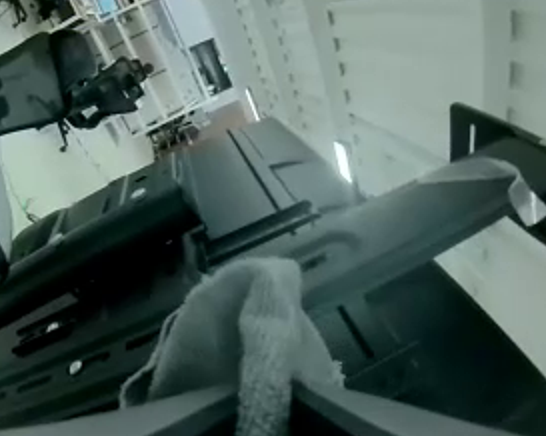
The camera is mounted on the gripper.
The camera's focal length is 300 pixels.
What's the camera's distance to the pole at pixel <409, 241>? Report lengths in meters. Tell me briefly.
=> Depth: 0.2 meters.
Tell me the distance from the viewpoint to pixel <45, 173>. Report lengths in meters. Tell me briefly.
=> About 2.5 meters.
How far apart, point to point, are the cloth at pixel <249, 409> and pixel <93, 105>? Report lengths in meters. Tell me briefly.
=> Roughly 3.5 meters.
Length of the straight line joining pixel <377, 79> and the pole at pixel <409, 241>? Report lengths in meters. Tell me briefly.
=> Best guess: 2.5 meters.
Which is the more distant of pixel <283, 71> and the cloth at pixel <249, 409>? Answer in a sentence.
=> Pixel <283, 71> is more distant.
How far from the camera would you say pixel <507, 43> is? Report lengths in meters. Answer in a sentence.
=> Pixel <507, 43> sits about 1.0 meters away.
Pixel <515, 281> is how far from the camera? Report lengths in meters. Tell me briefly.
=> About 1.6 meters from the camera.
Let me know the depth of pixel <93, 105>. Report lengths in meters. Tell me briefly.
=> About 2.8 meters.
